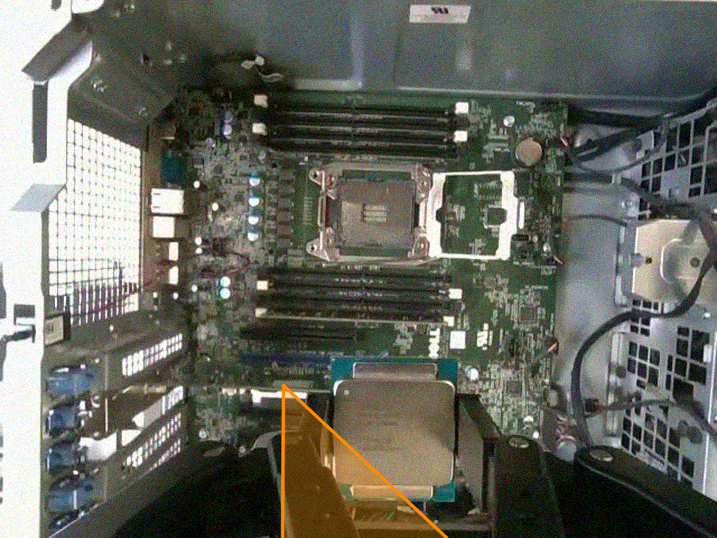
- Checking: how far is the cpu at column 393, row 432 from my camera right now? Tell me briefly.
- Approximately 0.156 meters.
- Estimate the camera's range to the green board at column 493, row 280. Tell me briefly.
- Close to 0.343 meters.
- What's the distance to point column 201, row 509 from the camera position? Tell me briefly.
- 0.093 meters from the camera.
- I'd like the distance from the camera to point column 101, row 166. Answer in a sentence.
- I'd say 0.259 meters.
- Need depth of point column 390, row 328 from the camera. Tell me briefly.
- Estimated at 0.346 meters.
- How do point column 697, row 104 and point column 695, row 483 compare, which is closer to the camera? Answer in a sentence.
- That would be point column 695, row 483.
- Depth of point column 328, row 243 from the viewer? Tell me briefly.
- 0.337 meters from the camera.
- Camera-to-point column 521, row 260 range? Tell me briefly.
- Depth: 0.342 meters.
